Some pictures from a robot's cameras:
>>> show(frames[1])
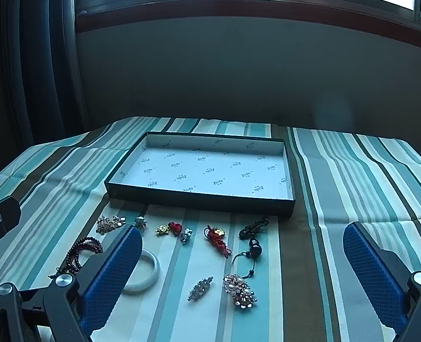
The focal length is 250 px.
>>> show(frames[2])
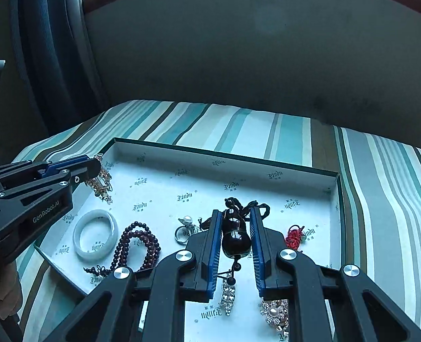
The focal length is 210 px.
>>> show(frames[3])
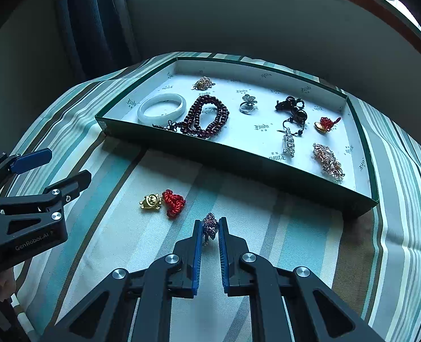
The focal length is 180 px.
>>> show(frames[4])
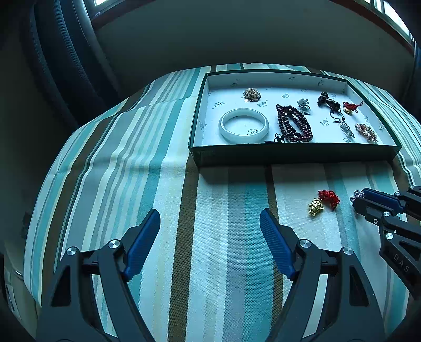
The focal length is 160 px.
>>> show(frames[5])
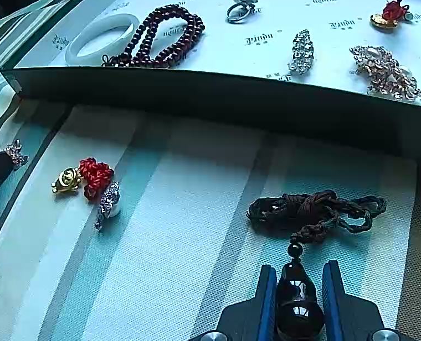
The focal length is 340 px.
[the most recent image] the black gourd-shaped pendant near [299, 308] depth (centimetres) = 9.8
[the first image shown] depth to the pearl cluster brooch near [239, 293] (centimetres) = 26.9
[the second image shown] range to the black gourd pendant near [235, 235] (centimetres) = 11.1
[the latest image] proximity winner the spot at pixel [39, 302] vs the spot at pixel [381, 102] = spot at pixel [381, 102]
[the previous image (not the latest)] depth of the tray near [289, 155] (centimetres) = 15.9
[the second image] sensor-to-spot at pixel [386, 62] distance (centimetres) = 36.9
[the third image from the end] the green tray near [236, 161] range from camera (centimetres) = 14.6
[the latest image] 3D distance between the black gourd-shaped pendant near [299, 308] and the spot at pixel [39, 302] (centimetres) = 13.0
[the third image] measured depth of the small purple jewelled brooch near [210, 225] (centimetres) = 12.4
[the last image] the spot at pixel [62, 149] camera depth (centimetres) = 20.7
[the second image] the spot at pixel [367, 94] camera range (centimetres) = 46.4
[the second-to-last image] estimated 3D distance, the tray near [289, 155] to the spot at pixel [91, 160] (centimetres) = 31.5
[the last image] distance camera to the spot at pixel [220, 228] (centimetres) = 14.5
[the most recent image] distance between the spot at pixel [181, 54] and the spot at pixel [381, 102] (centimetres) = 14.1
